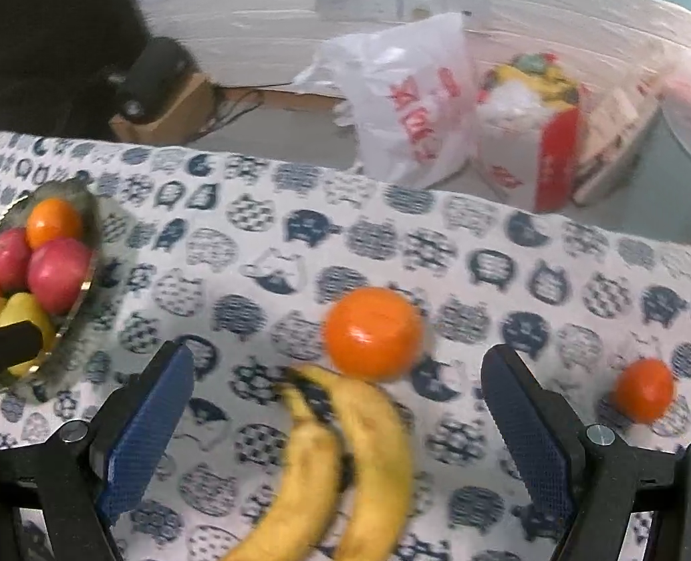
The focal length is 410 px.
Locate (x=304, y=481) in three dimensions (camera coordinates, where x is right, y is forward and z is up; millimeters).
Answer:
(-25, 233, -125)

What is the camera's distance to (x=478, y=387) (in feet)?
0.925

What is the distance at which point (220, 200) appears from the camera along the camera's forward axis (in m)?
0.347

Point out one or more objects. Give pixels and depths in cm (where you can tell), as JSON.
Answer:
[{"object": "small tangerine", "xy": [645, 390], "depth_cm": 22.1}, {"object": "glass fruit bowl", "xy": [77, 200]}]

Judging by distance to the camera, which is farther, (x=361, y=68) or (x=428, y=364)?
(x=361, y=68)

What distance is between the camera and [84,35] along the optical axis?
2.213 feet

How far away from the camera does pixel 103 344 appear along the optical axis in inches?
11.91

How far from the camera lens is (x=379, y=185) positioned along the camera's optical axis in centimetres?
33.3

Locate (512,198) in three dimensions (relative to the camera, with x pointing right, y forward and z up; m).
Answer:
(0.298, 0.678, 0.141)

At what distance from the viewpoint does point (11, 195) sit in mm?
436

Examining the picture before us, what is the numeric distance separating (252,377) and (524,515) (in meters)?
0.221

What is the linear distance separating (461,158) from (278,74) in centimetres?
48.0

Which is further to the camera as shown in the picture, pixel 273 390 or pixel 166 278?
pixel 166 278

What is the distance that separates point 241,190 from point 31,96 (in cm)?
69.9

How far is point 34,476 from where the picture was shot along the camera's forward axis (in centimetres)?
5.6

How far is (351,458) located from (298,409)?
0.164 ft

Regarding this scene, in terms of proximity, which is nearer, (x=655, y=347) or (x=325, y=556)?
(x=325, y=556)

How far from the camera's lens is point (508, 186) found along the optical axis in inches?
26.00
